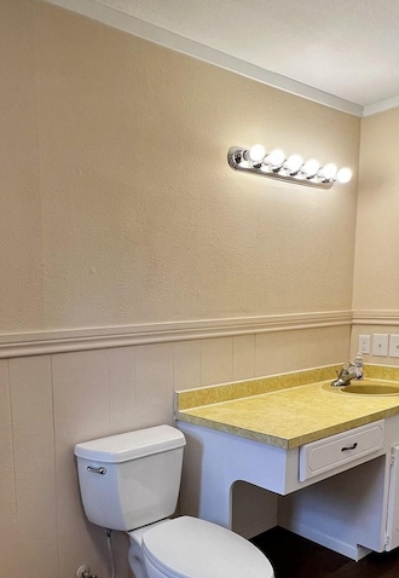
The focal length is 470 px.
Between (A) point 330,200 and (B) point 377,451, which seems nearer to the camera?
(B) point 377,451

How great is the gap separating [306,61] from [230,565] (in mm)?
2143

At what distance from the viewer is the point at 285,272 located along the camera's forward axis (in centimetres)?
255

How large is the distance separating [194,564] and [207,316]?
3.51 ft

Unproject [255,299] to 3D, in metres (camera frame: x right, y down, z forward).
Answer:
(0.26, 0.07, 2.40)

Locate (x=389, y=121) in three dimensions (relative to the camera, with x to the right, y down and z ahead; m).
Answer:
(1.01, -0.88, 2.86)

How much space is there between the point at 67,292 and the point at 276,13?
1311mm

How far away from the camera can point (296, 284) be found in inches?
103

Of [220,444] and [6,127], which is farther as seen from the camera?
[220,444]

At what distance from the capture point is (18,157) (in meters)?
1.60

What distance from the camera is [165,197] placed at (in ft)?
6.61

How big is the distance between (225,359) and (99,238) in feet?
2.81

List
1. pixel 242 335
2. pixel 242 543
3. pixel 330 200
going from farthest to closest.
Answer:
pixel 330 200, pixel 242 335, pixel 242 543

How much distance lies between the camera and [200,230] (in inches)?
84.5

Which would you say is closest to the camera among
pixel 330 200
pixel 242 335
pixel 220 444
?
pixel 220 444

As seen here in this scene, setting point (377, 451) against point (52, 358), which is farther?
point (377, 451)

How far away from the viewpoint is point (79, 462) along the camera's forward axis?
1.67 metres

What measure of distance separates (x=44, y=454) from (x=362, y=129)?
2.48 metres

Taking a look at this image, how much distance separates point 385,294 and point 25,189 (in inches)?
82.2

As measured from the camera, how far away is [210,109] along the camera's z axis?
2.19 m

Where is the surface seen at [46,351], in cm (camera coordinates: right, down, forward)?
(-56, 23, 163)

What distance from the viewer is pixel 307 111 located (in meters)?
2.63

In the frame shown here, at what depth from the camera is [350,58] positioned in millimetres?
2367
